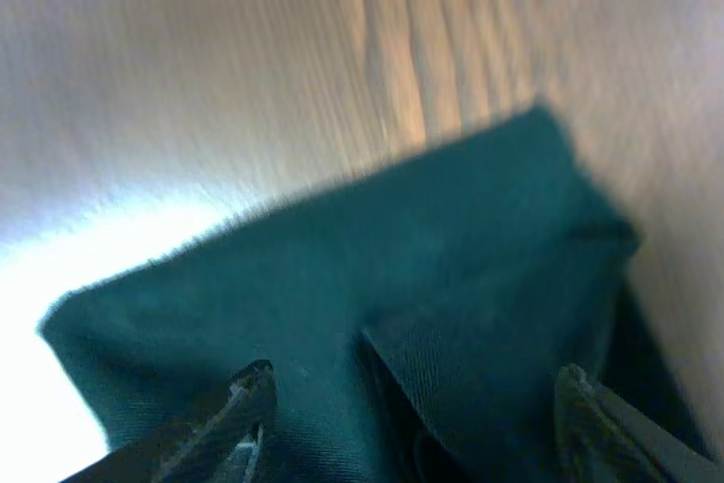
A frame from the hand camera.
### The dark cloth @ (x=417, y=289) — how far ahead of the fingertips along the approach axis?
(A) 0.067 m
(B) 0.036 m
A

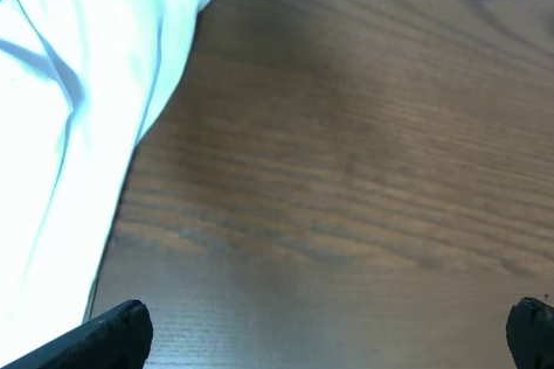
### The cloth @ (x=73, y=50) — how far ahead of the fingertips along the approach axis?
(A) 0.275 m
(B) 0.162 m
B

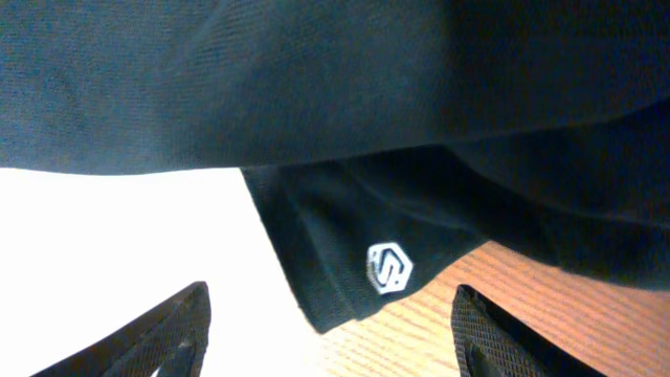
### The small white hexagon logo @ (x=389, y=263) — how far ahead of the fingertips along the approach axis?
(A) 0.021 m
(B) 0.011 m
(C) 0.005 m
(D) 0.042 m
A

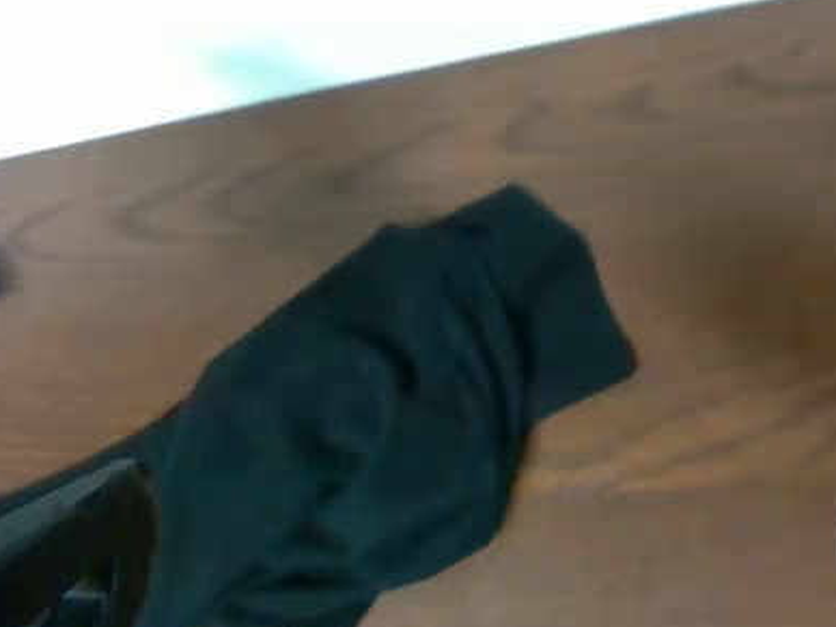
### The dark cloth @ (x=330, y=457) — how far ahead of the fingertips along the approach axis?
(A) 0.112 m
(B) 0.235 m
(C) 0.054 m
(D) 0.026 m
B

